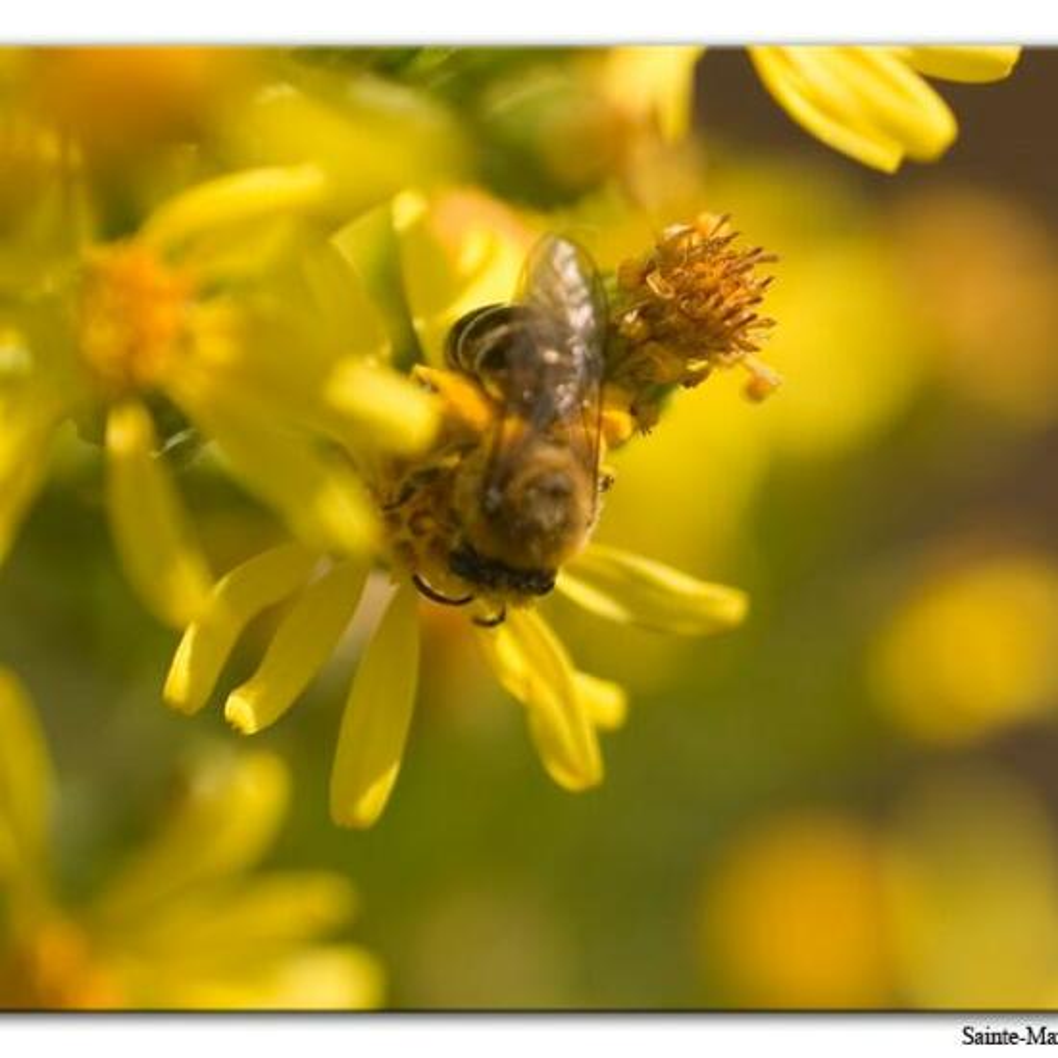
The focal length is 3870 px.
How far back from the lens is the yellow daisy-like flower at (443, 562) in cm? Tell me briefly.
Depth: 12.7cm.
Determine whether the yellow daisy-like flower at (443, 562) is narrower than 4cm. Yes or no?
Yes.
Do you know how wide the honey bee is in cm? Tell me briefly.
Something like 0.5cm.
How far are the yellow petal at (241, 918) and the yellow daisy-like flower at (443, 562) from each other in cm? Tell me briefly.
Best guess: 2.2cm.
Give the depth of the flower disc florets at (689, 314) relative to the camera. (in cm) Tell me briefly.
Depth: 12.7cm.
